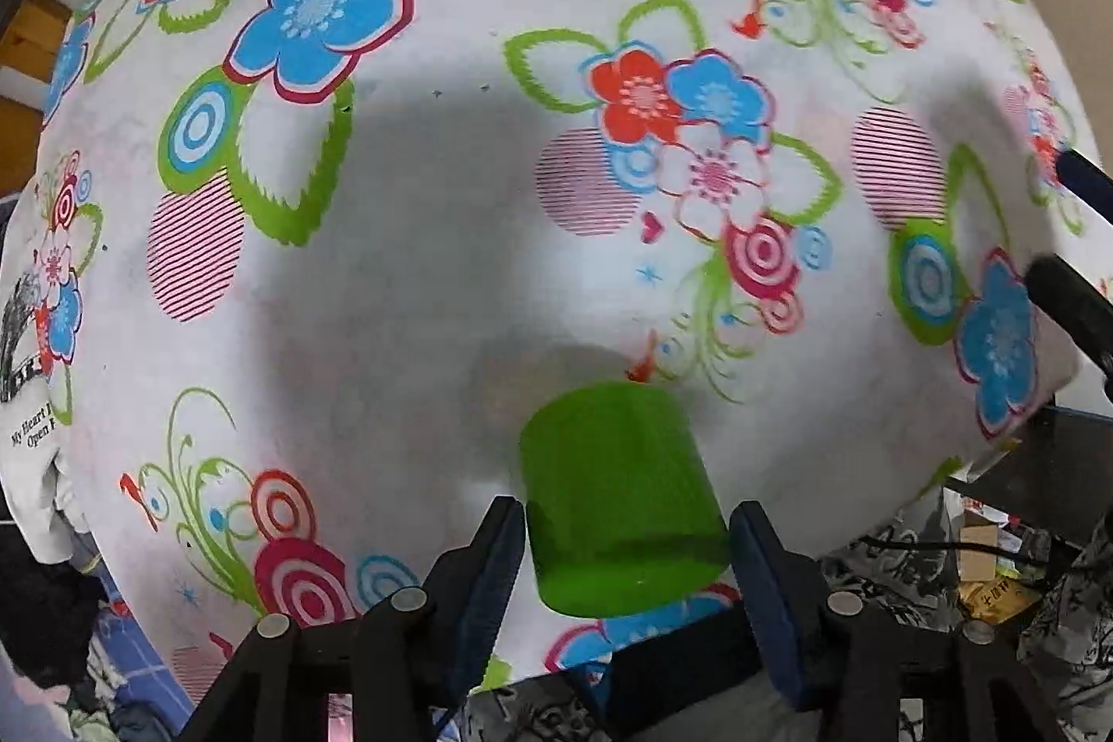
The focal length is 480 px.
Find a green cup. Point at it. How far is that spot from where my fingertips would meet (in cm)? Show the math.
Where the fingertips would meet: pixel (622, 508), depth ≈ 13.1 cm
Green cup: pixel (626, 523), depth ≈ 10.3 cm
Forward = object depth - fingertip depth = 10.3 - 13.1 = -2.8 cm
Right of the fingertips ≈ 0.1 cm
Down from the fingertips ≈ -0.4 cm
Distance = √(forward² + right² + down²) = √((-2.8)² + 0.1² + (-0.4)²) = 2.8 cm
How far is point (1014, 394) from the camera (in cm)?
19.4
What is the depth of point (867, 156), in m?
0.163
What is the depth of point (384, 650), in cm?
6.0
